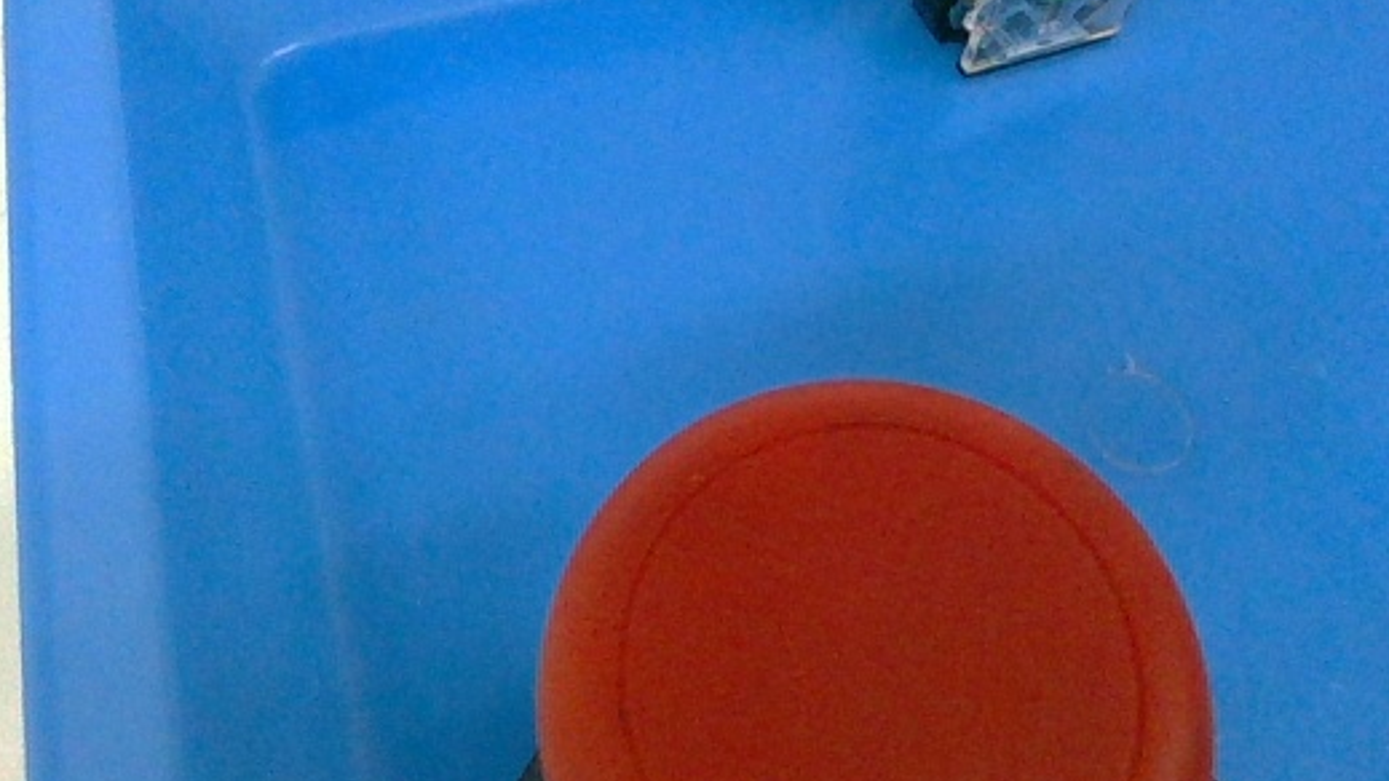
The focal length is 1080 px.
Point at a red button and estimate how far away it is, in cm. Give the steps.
Position in the image: (873, 694)
Endpoints: (541, 686), (1205, 686)
Span in the image = 1205 - 541 = 664 px
Real span: about 3.8 cm
Distance = focal length * real span / span in the image = 1080 * 3.8 / 664 = 6.2 cm
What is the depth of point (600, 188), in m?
0.169
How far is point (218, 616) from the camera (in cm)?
11.2
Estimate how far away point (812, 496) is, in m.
0.064
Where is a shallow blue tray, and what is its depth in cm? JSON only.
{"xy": [480, 127], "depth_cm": 17.3}
